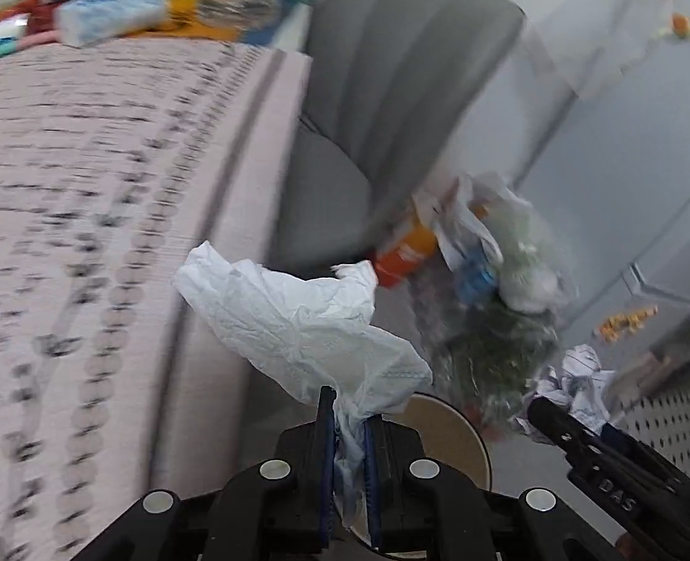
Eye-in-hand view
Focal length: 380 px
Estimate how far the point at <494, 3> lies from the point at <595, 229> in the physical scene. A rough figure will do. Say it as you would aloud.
Fifty-eight centimetres
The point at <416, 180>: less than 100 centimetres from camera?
Yes
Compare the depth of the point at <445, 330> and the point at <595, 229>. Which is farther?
The point at <445, 330>
